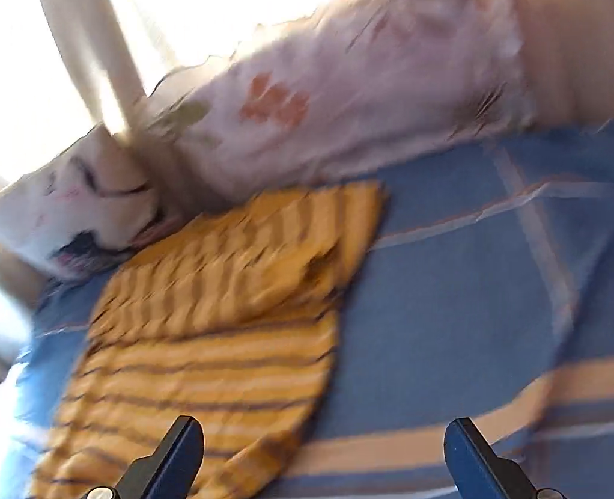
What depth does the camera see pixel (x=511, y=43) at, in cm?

31.4

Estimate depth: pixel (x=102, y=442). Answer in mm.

302

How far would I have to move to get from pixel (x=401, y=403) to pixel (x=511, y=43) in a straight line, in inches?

15.0

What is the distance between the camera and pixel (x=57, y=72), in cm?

42.8

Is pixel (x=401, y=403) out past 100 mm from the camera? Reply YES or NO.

YES

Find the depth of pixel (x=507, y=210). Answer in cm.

28.6

